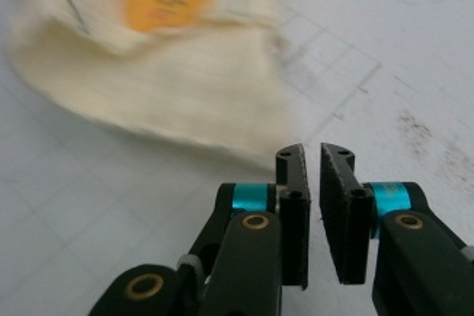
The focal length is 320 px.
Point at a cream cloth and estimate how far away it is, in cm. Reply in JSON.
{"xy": [182, 85], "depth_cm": 15.1}
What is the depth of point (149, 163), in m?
0.13
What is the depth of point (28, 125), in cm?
13.6
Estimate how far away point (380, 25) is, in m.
0.19
